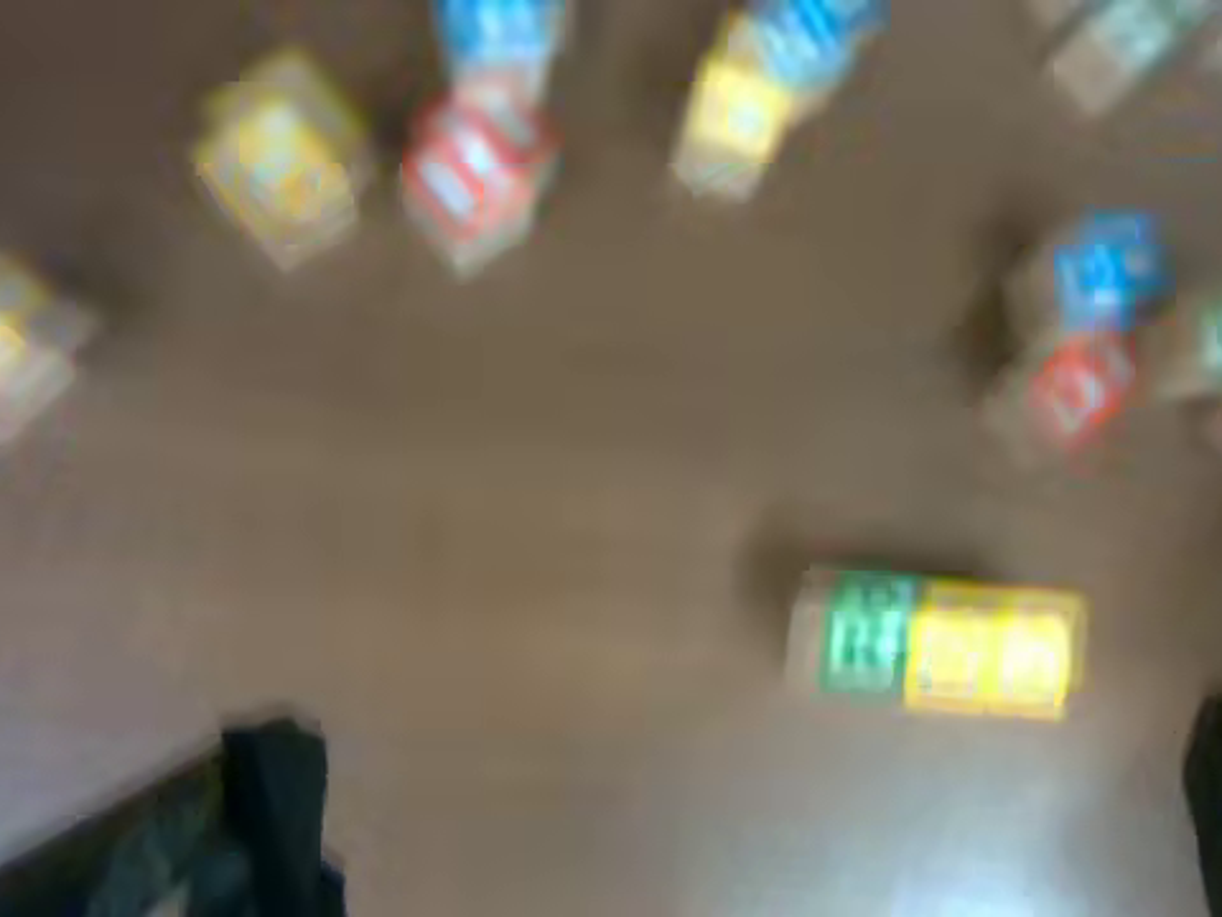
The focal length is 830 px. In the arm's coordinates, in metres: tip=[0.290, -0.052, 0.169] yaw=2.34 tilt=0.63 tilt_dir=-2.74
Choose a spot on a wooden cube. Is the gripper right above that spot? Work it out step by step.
Wooden cube: pixel (1, 332)
Going straight down, the gripper lands at: (584, 629)
Gap right in the picture ~ -0.154 m
Gap up in the picture ~ 0.080 m
Picture right, in the arm's axes = (cos(yaw), sin(yaw)) = (cos(2.34), sin(2.34)) = (-0.696, 0.718)
Picture up, in the arm's axes = (-sin(yaw), cos(yaw)) = (-0.718, -0.696)
Move = gap right * picture right + gap up * picture up = -0.154 * (-0.696, 0.718) + 0.080 * (-0.718, -0.696) = (0.050, -0.166) m
New position = tip + move = (0.290, -0.052) + (0.050, -0.166) = (0.340, -0.218) m
Distance to move = sqrt(0.050**2 + (-0.166)**2) = 0.173 m
Lined up (within 0.02 m)? 0.173 >= 0.02, so no
